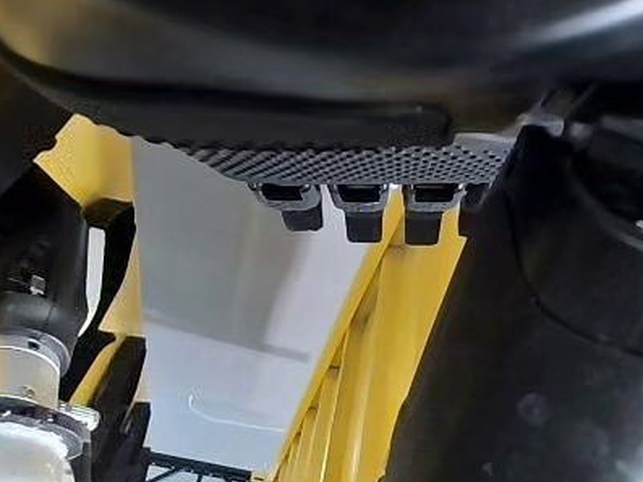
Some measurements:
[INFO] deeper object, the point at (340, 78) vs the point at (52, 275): the point at (52, 275)
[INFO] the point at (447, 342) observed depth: 7cm
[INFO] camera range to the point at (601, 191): 5cm
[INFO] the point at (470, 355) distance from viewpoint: 7cm
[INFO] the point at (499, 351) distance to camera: 6cm
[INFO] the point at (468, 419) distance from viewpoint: 7cm
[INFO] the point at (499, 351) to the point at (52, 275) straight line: 36cm
